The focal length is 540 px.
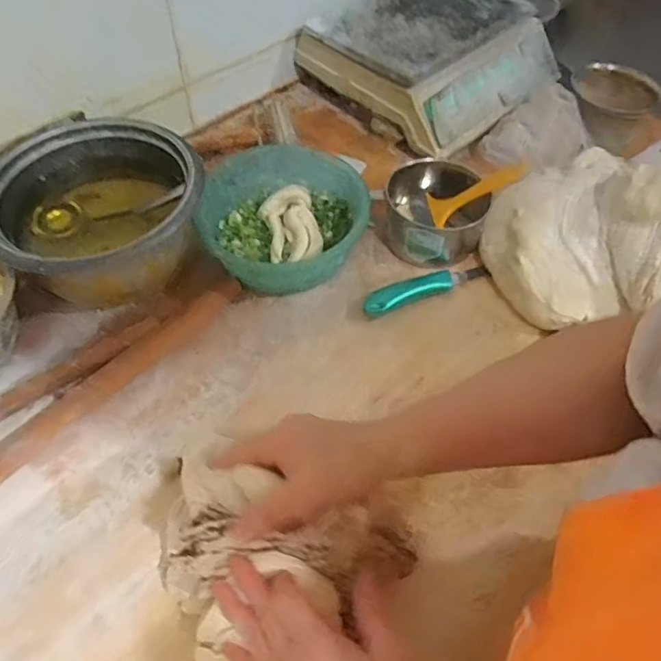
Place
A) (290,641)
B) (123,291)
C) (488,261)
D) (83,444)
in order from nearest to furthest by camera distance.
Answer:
(290,641) < (83,444) < (123,291) < (488,261)

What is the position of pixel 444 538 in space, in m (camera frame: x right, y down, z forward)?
(0.113, 0.205, 0.534)

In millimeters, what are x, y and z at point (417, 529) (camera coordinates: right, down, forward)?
(87, 199, 540)

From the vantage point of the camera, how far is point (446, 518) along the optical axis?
549mm

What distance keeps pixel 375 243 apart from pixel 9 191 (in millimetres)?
492

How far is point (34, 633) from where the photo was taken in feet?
1.577

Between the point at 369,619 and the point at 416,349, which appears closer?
the point at 369,619

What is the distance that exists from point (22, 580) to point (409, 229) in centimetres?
56.0

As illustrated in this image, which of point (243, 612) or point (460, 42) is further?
point (460, 42)

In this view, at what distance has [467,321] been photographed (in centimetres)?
69.7

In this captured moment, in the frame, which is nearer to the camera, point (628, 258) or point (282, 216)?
point (628, 258)

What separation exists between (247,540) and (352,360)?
29.3cm

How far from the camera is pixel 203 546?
0.414 m

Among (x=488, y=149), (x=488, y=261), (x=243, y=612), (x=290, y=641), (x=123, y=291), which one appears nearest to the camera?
(x=290, y=641)

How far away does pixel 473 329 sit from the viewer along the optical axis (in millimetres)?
693

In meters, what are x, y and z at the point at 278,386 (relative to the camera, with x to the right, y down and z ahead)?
(-0.061, 0.065, 0.626)

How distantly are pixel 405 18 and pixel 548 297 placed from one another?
1.668ft

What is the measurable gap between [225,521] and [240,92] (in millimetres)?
800

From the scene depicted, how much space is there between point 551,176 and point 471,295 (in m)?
0.236

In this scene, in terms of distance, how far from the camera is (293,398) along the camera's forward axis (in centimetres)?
61.3

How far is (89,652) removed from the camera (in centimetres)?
47.4

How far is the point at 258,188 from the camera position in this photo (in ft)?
2.541

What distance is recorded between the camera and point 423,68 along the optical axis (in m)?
0.792
